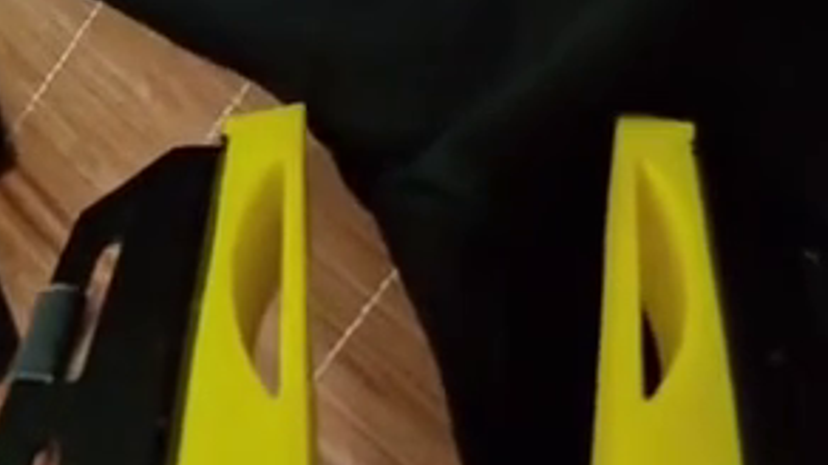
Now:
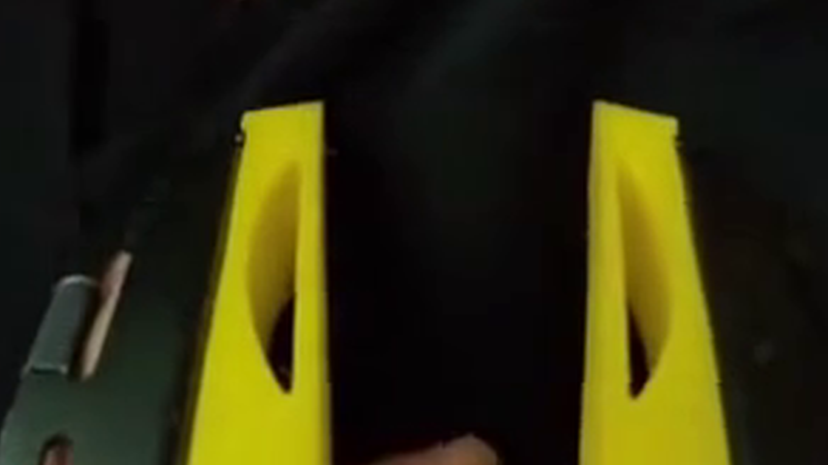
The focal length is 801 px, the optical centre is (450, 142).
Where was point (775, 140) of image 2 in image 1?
out of view
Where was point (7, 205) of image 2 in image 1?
out of view
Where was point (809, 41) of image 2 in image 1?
out of view
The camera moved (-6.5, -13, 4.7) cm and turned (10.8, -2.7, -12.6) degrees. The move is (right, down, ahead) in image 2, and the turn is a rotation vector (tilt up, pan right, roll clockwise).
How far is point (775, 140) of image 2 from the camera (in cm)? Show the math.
Same point in image 1: out of view, so can't triangulate
Estimated depth ≈ 15.1 cm
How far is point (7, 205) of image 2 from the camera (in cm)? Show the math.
Same point in image 1: out of view, so can't triangulate
Estimated depth ≈ 15.1 cm
